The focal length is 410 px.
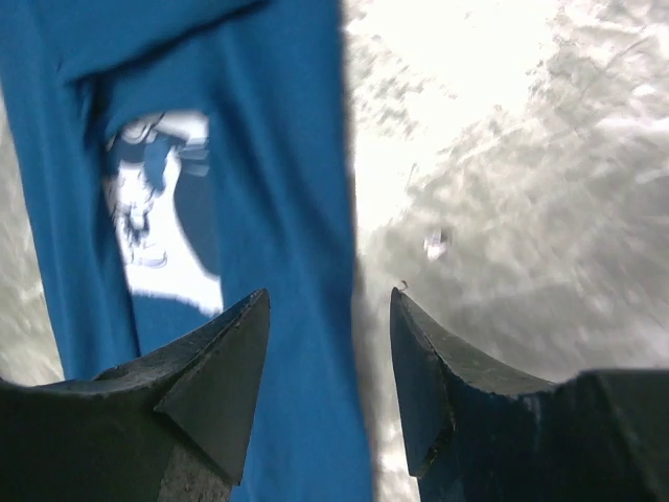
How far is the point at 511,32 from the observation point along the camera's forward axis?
14.4cm

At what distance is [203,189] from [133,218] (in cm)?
6.2

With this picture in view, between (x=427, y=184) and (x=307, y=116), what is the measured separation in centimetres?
5.9

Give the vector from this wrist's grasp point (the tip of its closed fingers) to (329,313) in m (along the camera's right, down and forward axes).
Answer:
(-0.001, 0.013, 0.050)

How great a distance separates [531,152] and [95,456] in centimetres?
15.4

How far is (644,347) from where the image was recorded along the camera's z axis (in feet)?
0.494

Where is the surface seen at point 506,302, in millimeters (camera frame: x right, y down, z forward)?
(67, 22, 168)

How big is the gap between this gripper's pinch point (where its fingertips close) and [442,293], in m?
0.057

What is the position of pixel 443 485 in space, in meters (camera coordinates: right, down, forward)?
(0.019, 0.043, 0.075)

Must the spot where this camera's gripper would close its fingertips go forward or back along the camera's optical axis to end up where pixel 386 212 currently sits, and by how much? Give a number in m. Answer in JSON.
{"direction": "forward", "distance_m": 0.032}

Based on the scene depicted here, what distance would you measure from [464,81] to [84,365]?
306 millimetres

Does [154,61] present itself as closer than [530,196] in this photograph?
No

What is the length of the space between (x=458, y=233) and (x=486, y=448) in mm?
123

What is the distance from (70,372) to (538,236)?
32.5 cm

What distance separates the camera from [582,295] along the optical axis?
0.155 meters

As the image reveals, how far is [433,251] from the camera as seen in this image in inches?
6.94

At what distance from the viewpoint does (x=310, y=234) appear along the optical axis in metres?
0.193

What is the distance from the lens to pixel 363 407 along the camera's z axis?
0.700 feet

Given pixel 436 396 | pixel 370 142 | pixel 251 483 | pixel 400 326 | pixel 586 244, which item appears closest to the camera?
pixel 436 396

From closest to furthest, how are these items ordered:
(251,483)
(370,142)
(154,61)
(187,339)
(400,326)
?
(187,339) < (400,326) < (370,142) < (154,61) < (251,483)

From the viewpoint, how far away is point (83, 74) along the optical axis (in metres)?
0.209

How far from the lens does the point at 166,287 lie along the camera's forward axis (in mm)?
253

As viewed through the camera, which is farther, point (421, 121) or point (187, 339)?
point (421, 121)

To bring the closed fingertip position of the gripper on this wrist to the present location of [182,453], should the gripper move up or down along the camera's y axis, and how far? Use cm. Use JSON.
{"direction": "down", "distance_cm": 1.7}

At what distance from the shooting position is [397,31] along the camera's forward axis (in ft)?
0.525

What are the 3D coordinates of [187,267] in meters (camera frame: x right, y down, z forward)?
(-0.091, 0.011, 0.240)

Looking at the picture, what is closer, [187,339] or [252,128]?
[187,339]
